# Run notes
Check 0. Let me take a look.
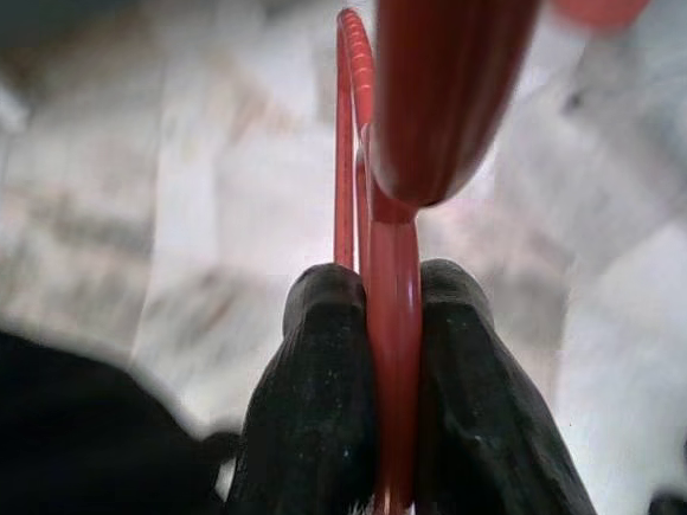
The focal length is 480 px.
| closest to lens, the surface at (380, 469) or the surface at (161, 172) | surface at (380, 469) |
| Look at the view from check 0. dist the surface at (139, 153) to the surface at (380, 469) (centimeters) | 96 |
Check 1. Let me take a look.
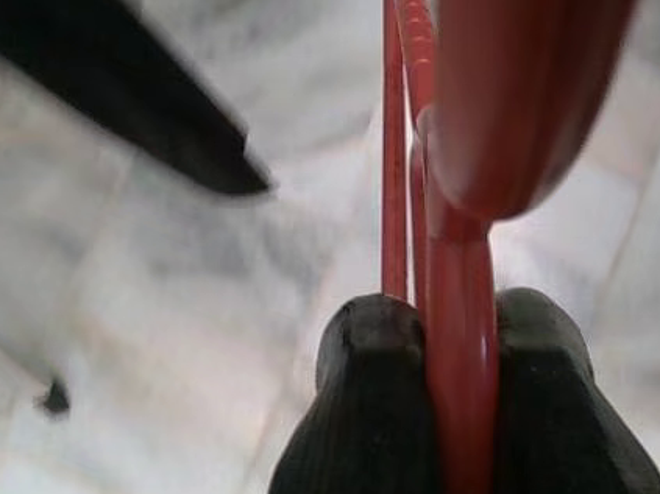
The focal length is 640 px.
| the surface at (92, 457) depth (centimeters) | 71 |
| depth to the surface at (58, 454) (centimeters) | 72 |
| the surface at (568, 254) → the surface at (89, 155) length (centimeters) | 59 |
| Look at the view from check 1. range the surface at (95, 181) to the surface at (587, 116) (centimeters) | 82 |
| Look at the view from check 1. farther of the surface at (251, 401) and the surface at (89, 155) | surface at (89, 155) |
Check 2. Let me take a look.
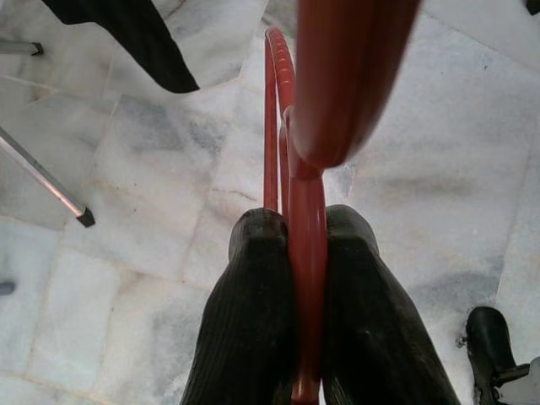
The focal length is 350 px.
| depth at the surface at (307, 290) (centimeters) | 7 |
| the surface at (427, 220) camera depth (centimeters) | 69 |
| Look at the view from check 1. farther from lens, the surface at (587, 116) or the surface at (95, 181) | surface at (95, 181) |
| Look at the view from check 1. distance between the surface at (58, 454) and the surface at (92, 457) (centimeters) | 4 |
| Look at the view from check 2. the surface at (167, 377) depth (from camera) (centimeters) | 67 |
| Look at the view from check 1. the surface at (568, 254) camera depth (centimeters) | 65 |
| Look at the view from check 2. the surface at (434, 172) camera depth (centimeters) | 70 |
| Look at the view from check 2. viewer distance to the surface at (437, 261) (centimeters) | 67 |
